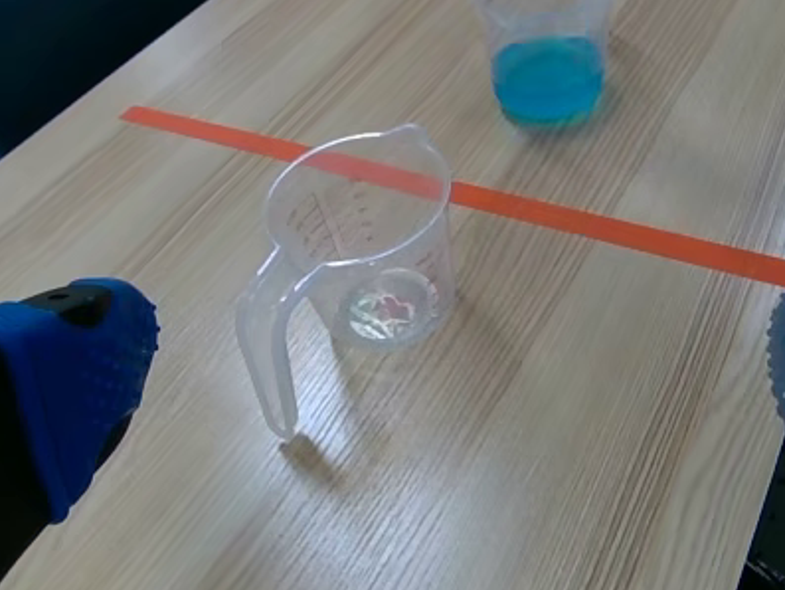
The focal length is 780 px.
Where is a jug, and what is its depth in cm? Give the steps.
Location: (358, 206)
Opposite edges: (275, 183), (397, 346)
Span in pixels = sqrt((397 - 275)**2 + (346 - 183)**2) = 204 px
Actual span ~ 10.5 cm
Distance = focal length * actual span / span in pixels = 780 * 10.5 / 204 = 40.1 cm
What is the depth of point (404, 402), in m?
0.392
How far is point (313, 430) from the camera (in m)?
0.390
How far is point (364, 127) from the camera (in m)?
0.567
